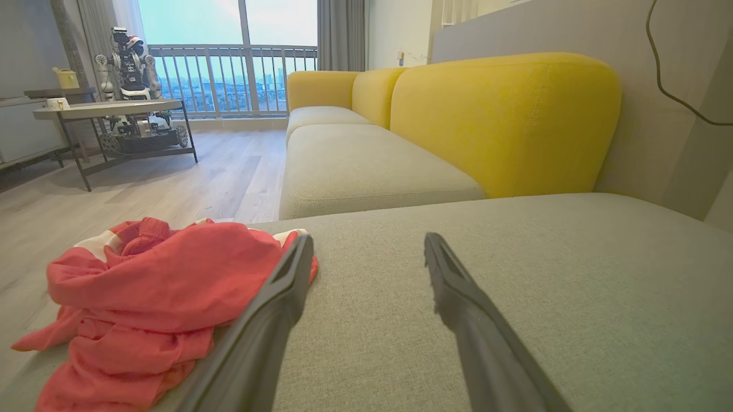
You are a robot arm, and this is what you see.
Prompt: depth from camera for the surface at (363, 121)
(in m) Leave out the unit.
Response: 1.823

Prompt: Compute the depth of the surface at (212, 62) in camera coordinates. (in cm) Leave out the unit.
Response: 333.9

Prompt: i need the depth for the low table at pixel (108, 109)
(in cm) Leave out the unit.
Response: 149.6

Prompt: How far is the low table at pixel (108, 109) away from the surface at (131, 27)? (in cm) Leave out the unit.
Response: 233.3

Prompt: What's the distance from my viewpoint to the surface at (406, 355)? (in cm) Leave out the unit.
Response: 24.7

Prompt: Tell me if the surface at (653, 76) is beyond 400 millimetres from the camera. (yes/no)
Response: Yes

